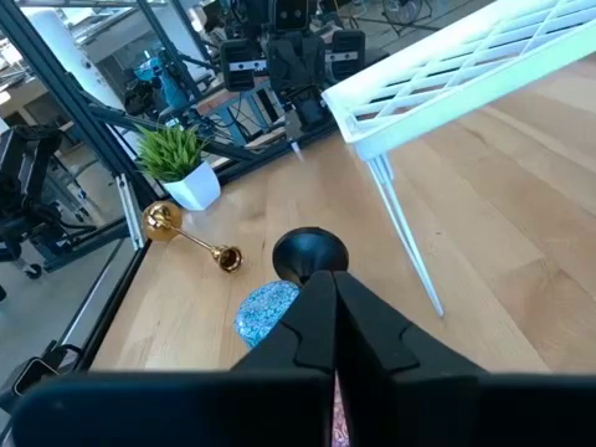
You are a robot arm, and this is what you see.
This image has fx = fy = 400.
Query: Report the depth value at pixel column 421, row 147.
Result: 52.0 centimetres.
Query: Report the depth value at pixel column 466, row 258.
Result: 32.7 centimetres.
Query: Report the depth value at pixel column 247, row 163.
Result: 75.9 centimetres.
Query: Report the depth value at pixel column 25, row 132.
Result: 89.9 centimetres.
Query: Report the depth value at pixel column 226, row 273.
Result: 49.1 centimetres.
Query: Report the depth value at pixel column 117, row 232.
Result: 81.9 centimetres.
